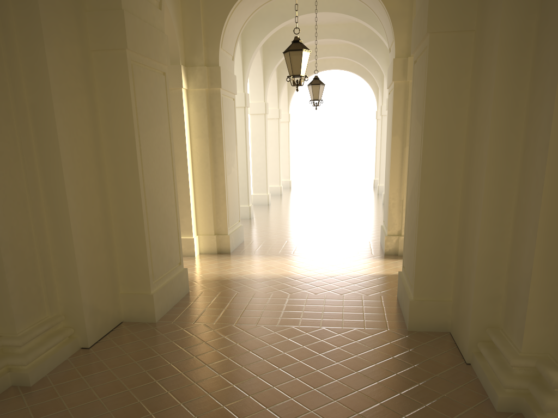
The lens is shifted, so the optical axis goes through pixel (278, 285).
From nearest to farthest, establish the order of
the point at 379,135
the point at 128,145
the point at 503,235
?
the point at 503,235, the point at 128,145, the point at 379,135

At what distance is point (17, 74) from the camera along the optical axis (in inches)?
198

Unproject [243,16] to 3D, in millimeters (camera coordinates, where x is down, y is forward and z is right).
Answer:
(-5915, 10502, -774)

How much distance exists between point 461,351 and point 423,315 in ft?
2.54

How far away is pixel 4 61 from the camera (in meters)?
4.90

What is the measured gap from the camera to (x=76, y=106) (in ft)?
18.4

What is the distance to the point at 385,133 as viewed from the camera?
21943 mm

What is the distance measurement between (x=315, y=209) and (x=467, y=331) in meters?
13.3

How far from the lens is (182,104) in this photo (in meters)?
9.94

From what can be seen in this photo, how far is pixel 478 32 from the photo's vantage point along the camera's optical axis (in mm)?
5118

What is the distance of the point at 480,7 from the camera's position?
5.05m

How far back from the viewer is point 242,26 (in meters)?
10.9

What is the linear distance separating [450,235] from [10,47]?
5.34 metres

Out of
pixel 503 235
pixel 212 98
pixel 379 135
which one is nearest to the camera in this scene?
pixel 503 235

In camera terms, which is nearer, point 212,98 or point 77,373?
point 77,373

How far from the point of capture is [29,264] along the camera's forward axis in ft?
17.6

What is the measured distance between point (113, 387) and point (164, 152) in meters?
3.74

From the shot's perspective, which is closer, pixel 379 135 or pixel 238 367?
pixel 238 367

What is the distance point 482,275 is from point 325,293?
3.26 metres

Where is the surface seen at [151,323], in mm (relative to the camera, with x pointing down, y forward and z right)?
(549, 6790, -1818)

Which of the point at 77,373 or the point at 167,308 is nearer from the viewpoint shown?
the point at 77,373

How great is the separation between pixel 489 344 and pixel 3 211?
17.4 ft

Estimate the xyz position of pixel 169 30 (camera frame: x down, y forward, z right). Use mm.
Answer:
(-5025, 9399, -2163)
